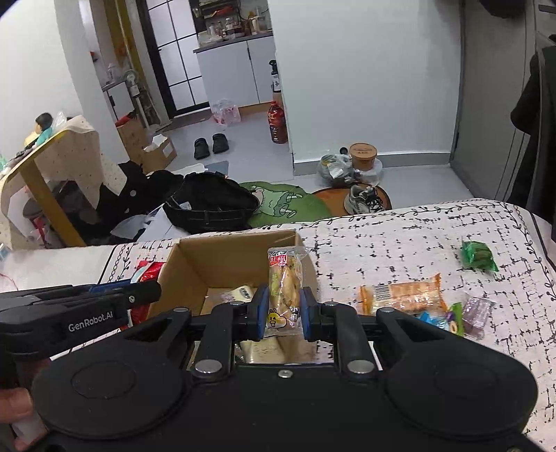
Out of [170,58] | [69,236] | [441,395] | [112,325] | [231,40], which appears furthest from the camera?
[170,58]

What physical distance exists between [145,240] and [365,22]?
1.339 m

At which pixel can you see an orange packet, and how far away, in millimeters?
(403, 293), 267 millimeters

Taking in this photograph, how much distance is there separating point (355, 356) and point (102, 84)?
3.028 m

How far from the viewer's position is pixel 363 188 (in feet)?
3.402

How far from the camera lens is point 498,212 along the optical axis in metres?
0.331

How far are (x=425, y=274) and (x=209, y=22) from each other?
2936 millimetres

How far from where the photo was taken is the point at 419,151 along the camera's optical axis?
4.136ft

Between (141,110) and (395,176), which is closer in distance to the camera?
(395,176)

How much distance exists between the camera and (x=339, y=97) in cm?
111.5

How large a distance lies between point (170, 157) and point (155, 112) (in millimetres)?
1335

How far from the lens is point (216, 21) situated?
194.6 cm

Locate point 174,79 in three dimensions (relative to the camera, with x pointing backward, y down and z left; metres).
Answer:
(-2.460, -1.743, 1.289)

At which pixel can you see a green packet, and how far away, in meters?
[478,256], 0.265 meters

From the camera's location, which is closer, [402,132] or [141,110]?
[402,132]

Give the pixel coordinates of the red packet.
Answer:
(147, 274)

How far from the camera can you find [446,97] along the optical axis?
1022mm

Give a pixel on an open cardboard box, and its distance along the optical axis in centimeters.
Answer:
(194, 264), 32.2 centimeters

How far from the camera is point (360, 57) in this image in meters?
0.961

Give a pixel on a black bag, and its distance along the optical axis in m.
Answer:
(212, 204), 1.025 m

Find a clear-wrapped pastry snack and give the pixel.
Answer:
(283, 279)

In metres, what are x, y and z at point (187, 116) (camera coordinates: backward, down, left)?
(-2.701, -1.323, 1.146)

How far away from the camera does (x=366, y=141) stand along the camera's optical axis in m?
1.259
